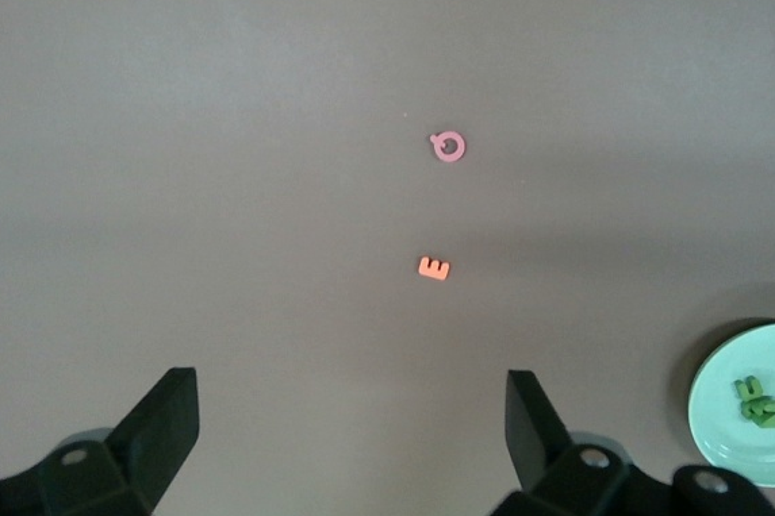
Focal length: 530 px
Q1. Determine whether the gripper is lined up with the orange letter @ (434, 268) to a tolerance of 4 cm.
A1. No.

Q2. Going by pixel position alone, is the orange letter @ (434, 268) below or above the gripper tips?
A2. Above.

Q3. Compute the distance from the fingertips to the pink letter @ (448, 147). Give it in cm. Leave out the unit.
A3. 43.4

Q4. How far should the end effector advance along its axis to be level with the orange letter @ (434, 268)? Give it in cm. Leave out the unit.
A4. 42.5

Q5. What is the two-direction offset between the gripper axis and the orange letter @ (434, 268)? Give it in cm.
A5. 6.6 to the right, 5.0 down

